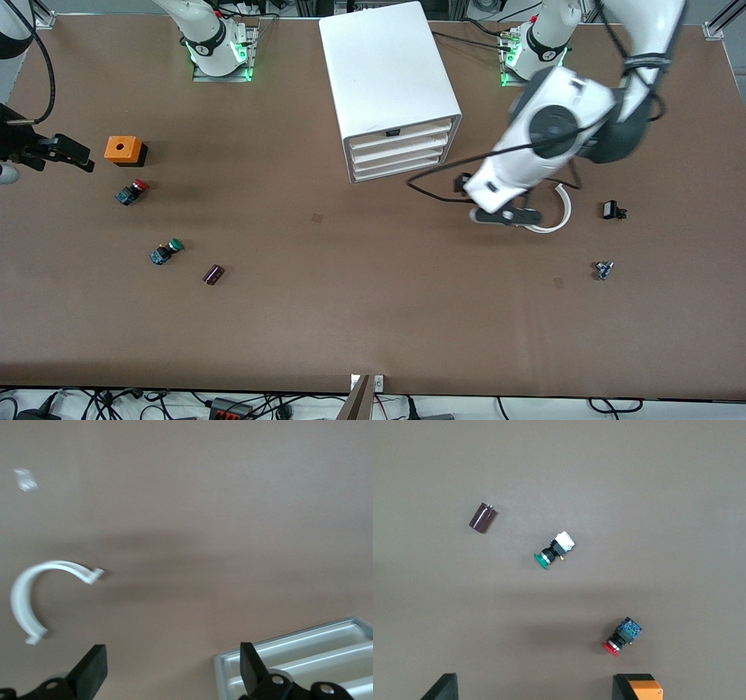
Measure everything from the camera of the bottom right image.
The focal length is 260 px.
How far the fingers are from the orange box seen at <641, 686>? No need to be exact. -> Around 0.42 metres, I'd say.
